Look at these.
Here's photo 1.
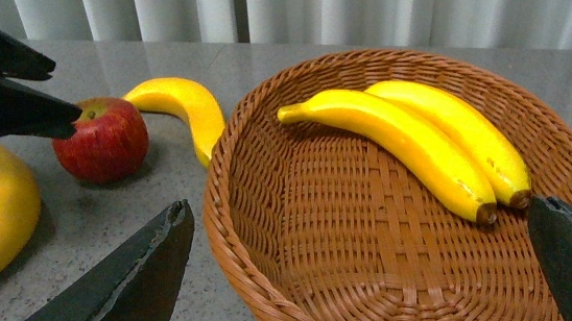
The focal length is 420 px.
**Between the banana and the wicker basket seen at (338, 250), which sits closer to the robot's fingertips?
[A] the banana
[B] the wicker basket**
[B]

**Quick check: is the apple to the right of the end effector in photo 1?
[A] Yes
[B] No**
[B]

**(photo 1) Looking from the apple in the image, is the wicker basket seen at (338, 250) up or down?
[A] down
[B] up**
[A]

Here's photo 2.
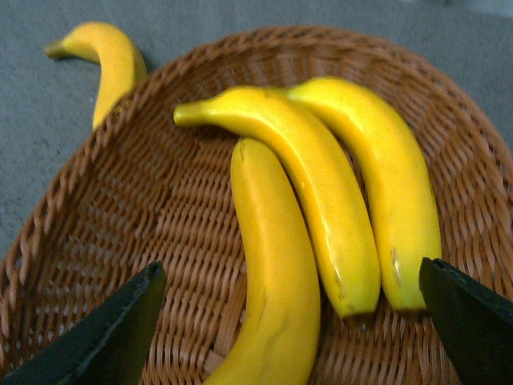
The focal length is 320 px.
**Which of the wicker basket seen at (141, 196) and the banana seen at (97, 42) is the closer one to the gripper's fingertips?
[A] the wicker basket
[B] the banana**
[A]

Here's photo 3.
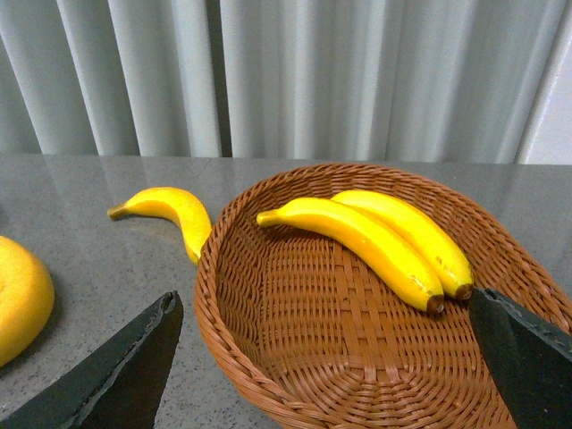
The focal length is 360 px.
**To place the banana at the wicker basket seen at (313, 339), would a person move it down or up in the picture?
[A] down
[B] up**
[A]

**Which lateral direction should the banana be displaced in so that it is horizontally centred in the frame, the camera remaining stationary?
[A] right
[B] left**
[B]

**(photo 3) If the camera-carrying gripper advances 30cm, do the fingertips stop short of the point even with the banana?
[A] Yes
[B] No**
[B]

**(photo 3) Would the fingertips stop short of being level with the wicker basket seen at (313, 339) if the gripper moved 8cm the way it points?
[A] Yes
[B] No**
[A]

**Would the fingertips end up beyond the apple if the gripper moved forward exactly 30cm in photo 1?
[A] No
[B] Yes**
[B]

